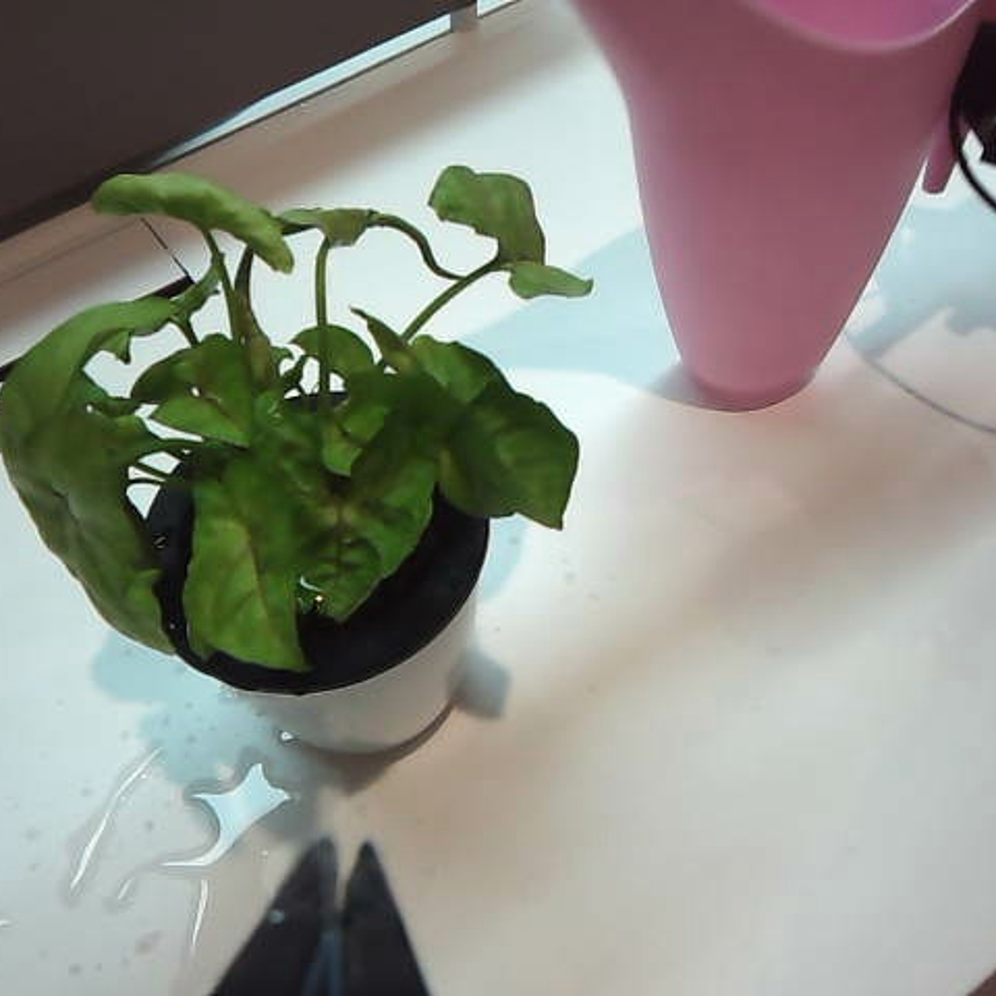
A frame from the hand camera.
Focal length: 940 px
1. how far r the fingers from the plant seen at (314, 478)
0.183 meters
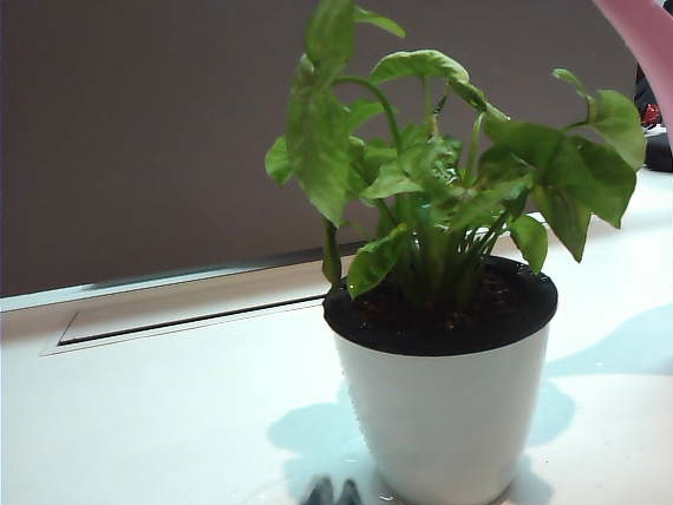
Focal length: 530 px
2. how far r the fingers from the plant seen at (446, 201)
0.162 meters
